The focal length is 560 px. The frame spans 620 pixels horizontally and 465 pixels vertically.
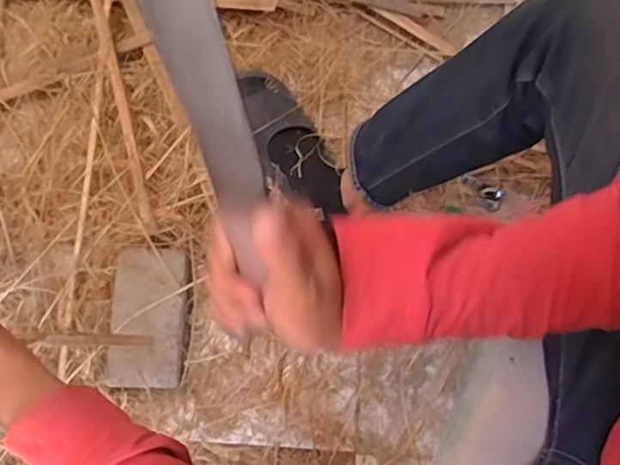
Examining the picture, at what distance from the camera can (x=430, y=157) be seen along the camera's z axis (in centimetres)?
68.3

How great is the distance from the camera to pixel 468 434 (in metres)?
0.60

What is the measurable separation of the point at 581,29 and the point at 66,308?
781mm

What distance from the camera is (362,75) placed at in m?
1.01

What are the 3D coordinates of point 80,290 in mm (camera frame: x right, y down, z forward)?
(-361, 91, 883)

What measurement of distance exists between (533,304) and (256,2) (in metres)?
0.80

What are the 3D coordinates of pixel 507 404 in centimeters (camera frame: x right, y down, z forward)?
(21.1, 18.4, 60.2)

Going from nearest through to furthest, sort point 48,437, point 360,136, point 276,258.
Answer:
point 276,258, point 48,437, point 360,136

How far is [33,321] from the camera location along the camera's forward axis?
2.871 feet

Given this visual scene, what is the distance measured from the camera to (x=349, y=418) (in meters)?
0.85

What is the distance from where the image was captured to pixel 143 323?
85.0 centimetres

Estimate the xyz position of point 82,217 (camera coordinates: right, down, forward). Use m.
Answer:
(-0.371, -0.024, 0.913)

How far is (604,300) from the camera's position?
393mm

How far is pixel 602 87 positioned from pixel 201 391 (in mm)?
666

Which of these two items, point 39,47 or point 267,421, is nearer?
point 267,421

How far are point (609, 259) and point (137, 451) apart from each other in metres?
0.34

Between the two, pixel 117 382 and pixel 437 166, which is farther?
pixel 117 382

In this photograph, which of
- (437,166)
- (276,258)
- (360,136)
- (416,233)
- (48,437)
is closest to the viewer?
(276,258)

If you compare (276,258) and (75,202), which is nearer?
(276,258)

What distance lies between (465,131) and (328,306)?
36.9 cm

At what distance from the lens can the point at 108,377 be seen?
2.688 ft

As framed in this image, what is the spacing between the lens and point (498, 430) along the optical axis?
1.953 ft

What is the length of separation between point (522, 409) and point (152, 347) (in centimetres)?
51.2
